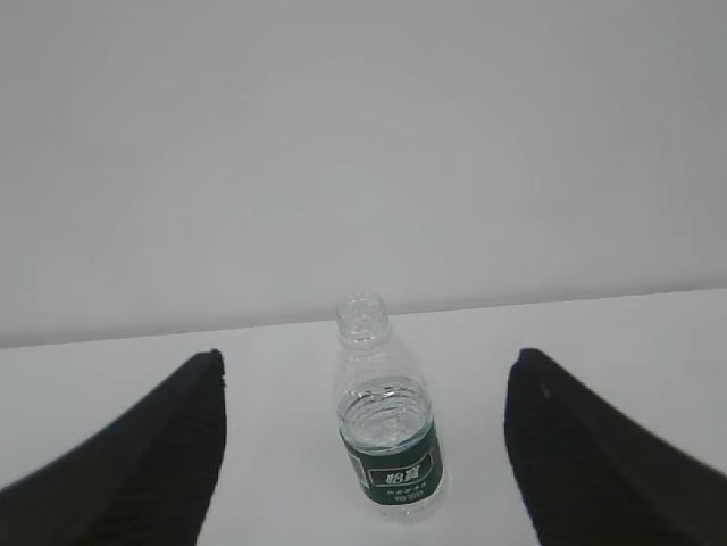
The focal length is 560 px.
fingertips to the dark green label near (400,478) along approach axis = 16.6cm
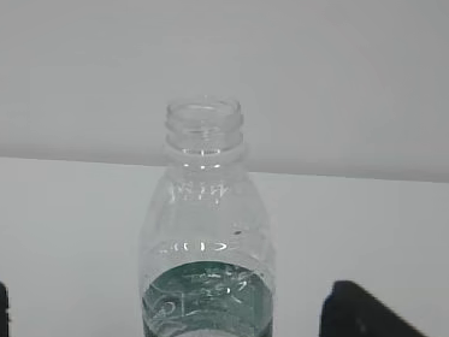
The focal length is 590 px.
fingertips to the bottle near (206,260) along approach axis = 10.3cm
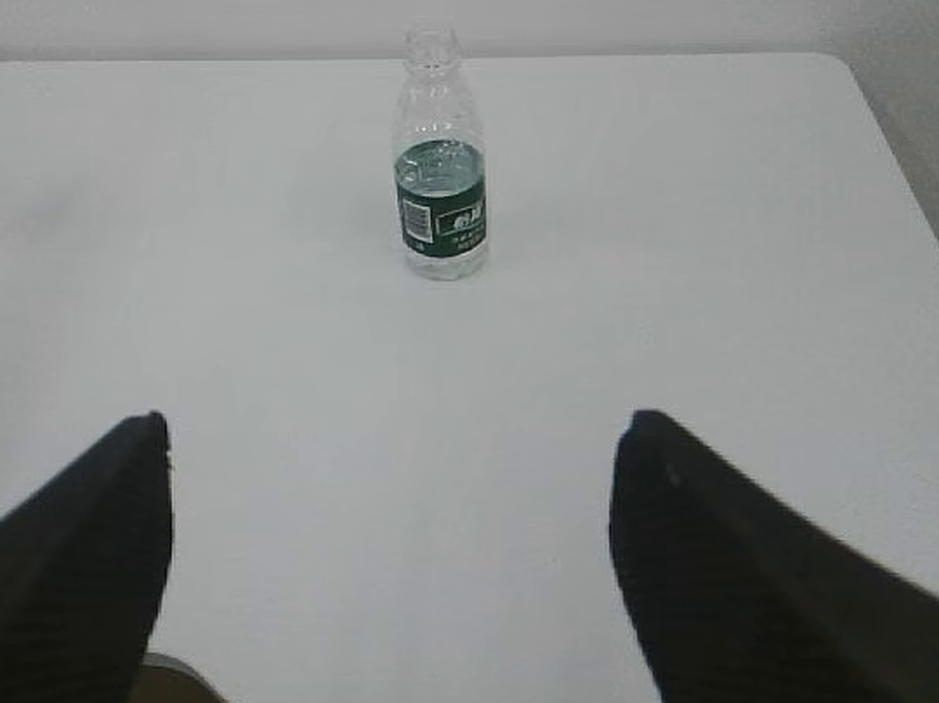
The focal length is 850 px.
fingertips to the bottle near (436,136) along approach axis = 40.7cm
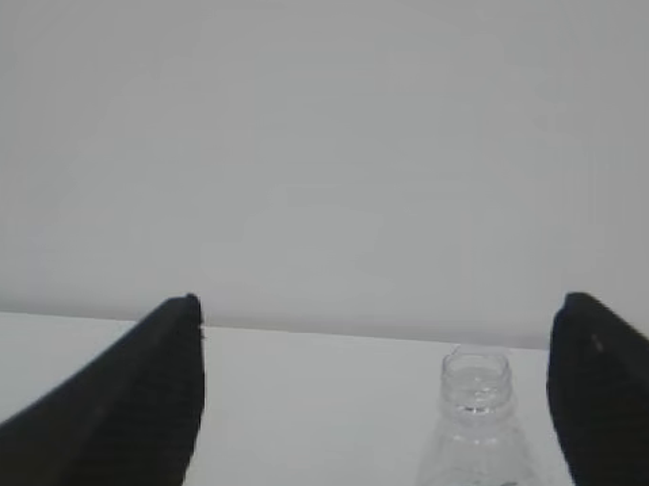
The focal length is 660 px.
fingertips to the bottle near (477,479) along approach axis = 10.7cm
